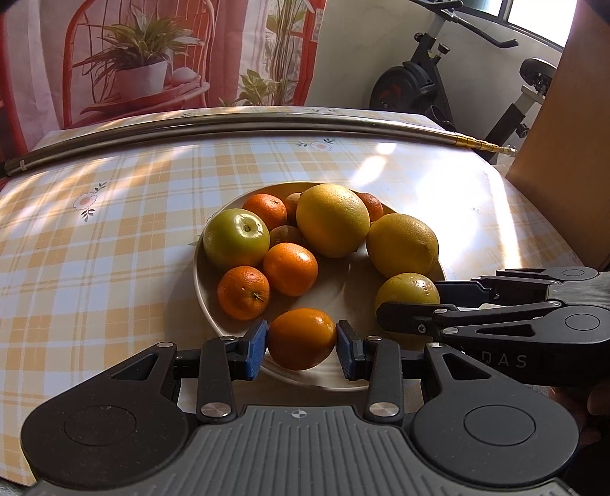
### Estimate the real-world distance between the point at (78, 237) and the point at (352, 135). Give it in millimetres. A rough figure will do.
421 mm

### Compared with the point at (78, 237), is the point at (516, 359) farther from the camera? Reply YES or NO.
NO

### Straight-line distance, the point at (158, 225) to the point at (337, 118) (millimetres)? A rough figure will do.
326 mm

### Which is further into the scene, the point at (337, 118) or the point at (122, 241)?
the point at (337, 118)

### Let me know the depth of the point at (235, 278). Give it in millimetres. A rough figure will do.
177 mm

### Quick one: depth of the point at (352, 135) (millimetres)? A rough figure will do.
441 mm

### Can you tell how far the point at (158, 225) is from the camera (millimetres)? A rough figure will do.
245 mm

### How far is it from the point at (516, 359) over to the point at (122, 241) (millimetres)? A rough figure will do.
291 mm

